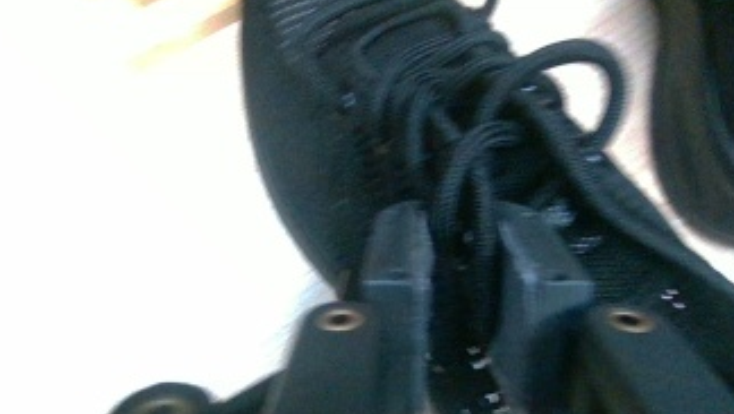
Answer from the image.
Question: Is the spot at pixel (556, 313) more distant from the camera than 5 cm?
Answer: yep

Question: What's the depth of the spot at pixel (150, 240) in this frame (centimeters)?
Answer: 20.4 cm, roughly.

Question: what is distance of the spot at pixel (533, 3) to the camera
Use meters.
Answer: 0.233 m, roughly.

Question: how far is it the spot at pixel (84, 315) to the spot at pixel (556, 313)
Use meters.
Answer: roughly 0.184 m

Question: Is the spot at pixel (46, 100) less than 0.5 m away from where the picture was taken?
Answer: yep

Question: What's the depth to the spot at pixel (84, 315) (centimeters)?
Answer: 19.5 cm, roughly.

